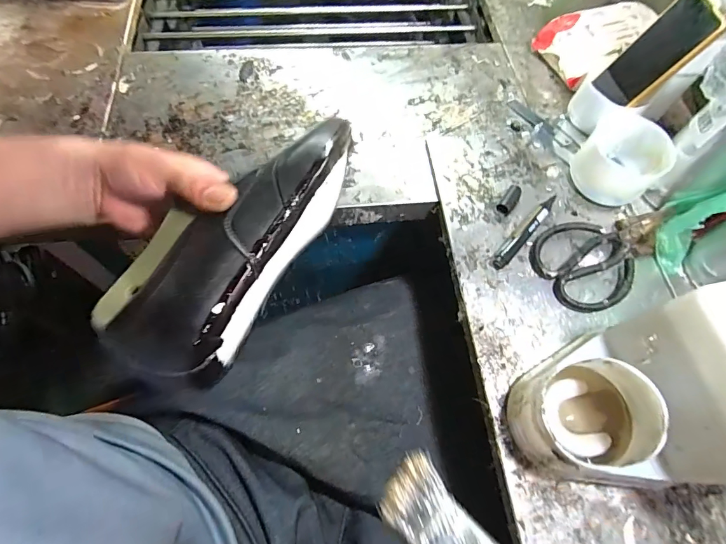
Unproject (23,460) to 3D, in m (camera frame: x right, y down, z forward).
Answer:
(-0.204, 0.113, 0.239)

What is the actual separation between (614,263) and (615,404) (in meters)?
0.159

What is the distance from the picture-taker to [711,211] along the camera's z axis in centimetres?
38.0

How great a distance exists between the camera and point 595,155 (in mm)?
455

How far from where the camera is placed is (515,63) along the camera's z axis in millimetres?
616

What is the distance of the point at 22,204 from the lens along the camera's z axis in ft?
0.970

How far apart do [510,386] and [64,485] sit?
14.41 inches

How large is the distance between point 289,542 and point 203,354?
25.7 centimetres

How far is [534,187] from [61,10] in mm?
772

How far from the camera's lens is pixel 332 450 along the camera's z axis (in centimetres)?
42.3

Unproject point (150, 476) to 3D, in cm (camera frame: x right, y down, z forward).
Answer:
(-16.5, 15.9, 30.9)

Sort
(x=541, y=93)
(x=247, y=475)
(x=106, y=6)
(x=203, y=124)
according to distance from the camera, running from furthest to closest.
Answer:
(x=106, y=6) > (x=541, y=93) > (x=203, y=124) > (x=247, y=475)

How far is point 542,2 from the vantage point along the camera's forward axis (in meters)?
0.694

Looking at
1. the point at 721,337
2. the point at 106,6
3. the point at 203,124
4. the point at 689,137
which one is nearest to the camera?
the point at 721,337

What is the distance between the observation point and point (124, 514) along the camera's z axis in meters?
0.270

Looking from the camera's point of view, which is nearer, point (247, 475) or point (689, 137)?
point (247, 475)

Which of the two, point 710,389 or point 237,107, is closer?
point 710,389

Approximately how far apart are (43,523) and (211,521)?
0.133 m

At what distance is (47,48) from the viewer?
0.589 metres

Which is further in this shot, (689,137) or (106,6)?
(106,6)

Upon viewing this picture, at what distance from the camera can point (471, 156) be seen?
0.521 meters

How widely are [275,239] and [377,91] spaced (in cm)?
39.0

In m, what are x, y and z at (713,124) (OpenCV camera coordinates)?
(0.360, -0.152, 0.408)
